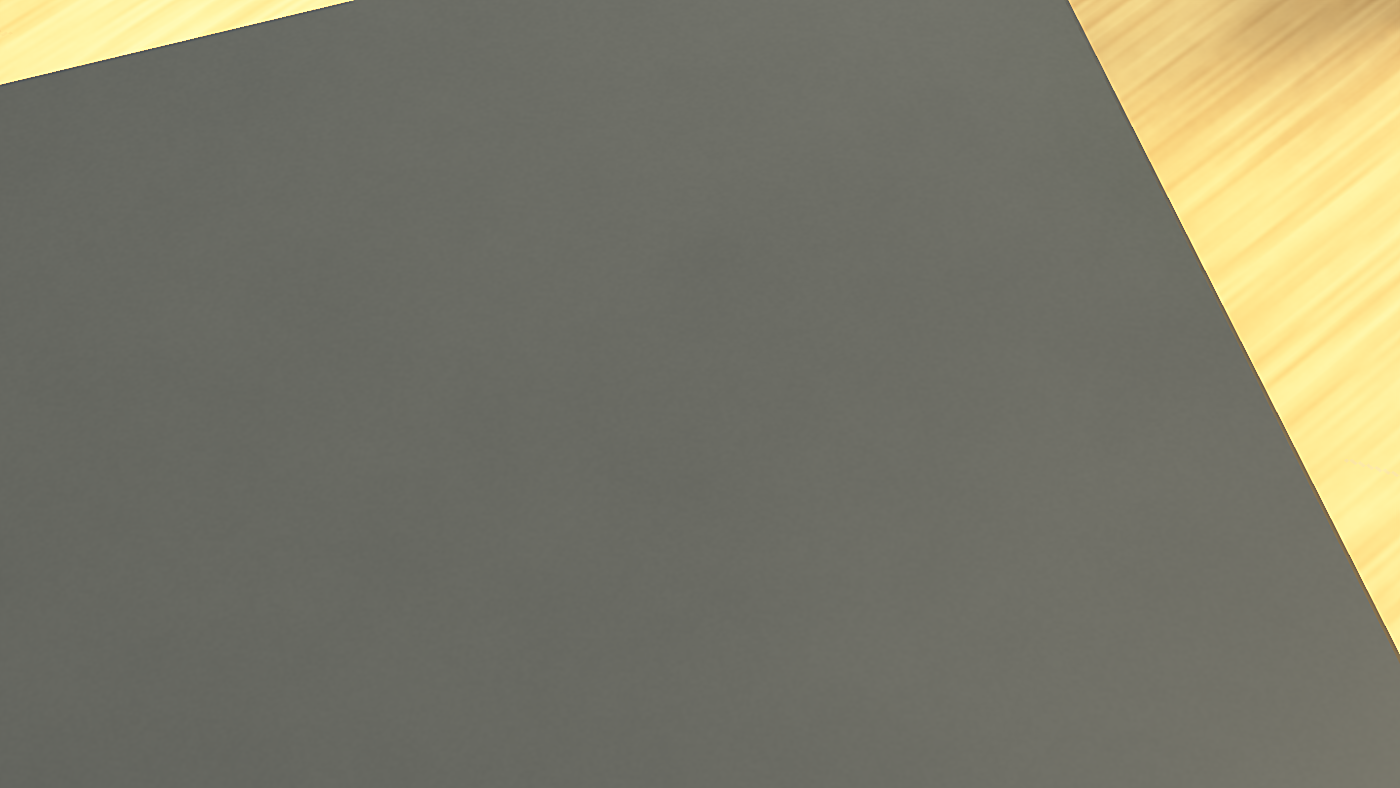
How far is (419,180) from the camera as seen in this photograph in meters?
0.386

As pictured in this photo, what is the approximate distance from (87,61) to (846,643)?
162mm

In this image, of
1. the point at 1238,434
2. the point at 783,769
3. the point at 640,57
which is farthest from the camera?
the point at 640,57

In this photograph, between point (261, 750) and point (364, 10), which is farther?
point (364, 10)

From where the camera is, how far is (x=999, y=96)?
1.280 feet

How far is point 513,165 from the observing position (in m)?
0.386

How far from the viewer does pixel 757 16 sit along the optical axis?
0.400 meters

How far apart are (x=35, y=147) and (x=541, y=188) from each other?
64 millimetres

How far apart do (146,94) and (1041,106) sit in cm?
11.2

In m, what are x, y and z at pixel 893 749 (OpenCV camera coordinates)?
(0.021, 0.038, 0.335)

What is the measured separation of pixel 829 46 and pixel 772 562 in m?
0.078

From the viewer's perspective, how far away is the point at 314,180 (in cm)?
38.6

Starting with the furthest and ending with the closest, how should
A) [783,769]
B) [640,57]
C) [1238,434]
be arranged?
1. [640,57]
2. [1238,434]
3. [783,769]

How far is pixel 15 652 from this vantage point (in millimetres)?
347

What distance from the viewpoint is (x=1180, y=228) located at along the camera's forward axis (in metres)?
0.377

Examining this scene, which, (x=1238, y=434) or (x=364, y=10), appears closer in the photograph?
(x=1238, y=434)

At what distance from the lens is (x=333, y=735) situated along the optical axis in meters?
0.339

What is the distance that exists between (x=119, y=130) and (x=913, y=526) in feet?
0.377

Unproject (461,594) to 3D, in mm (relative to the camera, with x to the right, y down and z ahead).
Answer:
(-27, 22, 349)

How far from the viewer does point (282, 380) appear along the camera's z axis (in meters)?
0.368

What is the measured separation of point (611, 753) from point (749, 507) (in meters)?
0.035

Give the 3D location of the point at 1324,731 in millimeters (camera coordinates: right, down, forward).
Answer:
(67, 36, 335)
